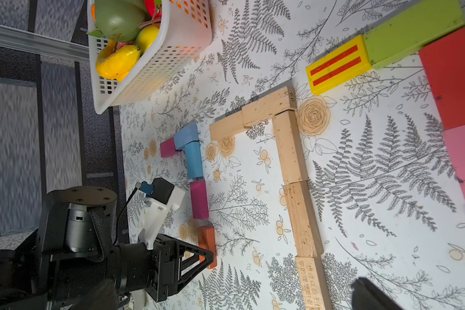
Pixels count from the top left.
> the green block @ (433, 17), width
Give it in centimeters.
approximately 3.1 centimeters
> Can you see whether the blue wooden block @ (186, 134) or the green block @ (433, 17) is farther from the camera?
the blue wooden block
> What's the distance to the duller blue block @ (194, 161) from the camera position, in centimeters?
approximately 41.8 centimeters
